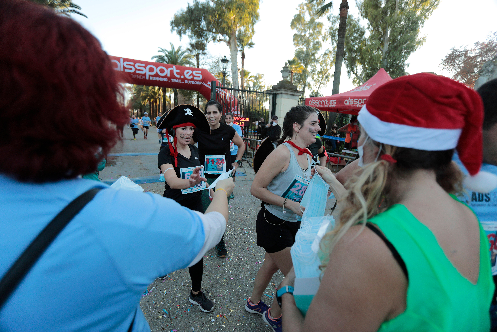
the woman wearing pirate hat located at (187, 177) real width: 0.50 meters
farther one between the stack of face masks located at (310, 242) and the woman wearing pirate hat located at (187, 177): The woman wearing pirate hat
true length of the black cap located at (184, 117): 0.36 meters
longest extent of the woman wearing pirate hat located at (187, 177): 1.57 meters
